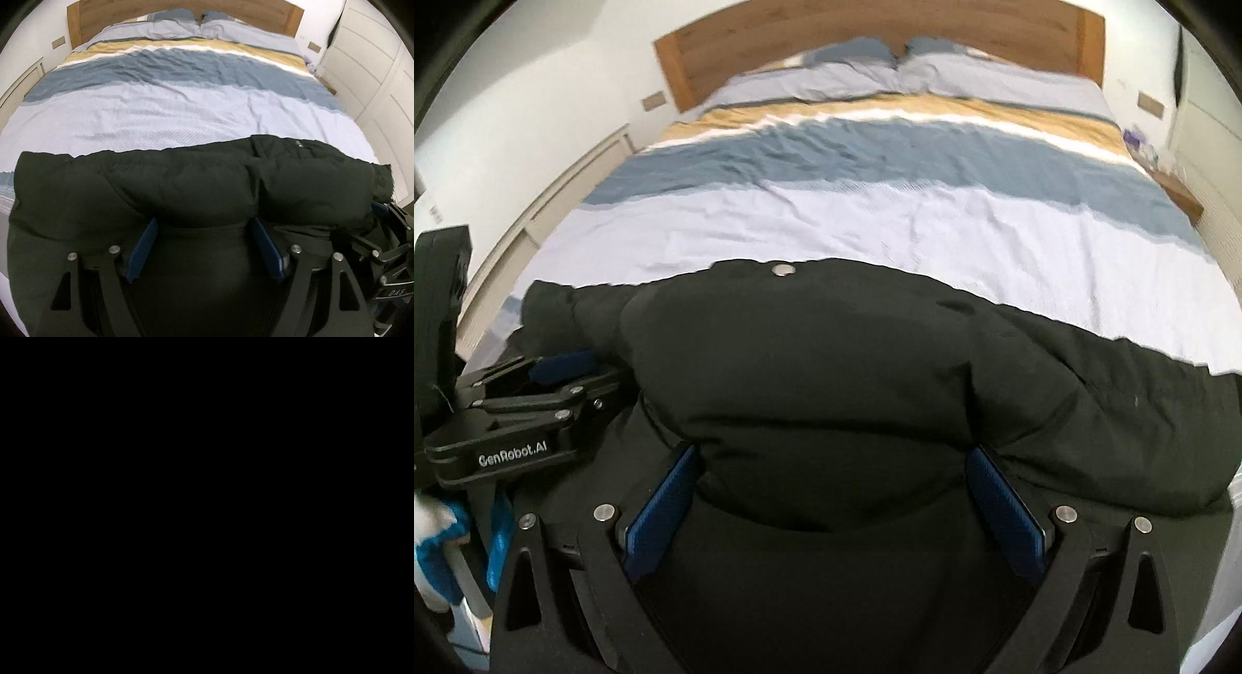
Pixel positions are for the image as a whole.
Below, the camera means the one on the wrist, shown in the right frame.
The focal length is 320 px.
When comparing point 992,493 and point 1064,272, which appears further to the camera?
point 1064,272

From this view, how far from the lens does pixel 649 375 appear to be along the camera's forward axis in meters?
0.114

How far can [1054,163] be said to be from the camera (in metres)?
0.383

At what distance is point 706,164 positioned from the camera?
1.768 ft

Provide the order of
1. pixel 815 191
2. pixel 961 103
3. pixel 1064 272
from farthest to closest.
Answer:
pixel 961 103 > pixel 815 191 > pixel 1064 272

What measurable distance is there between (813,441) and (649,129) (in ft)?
6.223

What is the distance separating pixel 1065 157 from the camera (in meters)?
0.402

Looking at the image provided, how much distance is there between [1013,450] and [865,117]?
0.704 m

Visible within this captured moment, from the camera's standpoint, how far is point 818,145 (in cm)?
48.0

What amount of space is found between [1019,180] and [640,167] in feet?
2.936

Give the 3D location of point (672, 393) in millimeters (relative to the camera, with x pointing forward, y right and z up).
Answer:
(109, -63, -16)

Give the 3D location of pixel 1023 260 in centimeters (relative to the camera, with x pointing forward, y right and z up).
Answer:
(26.5, 18.1, 8.8)

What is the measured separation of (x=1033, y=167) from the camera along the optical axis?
14.77 inches

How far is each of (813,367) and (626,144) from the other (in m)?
1.937

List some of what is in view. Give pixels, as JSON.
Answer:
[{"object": "low white panel", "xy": [568, 171]}, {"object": "silver snap", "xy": [783, 270]}]

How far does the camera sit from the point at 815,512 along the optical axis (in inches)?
4.01

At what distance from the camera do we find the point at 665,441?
0.387 ft

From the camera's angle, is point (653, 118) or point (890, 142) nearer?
point (890, 142)
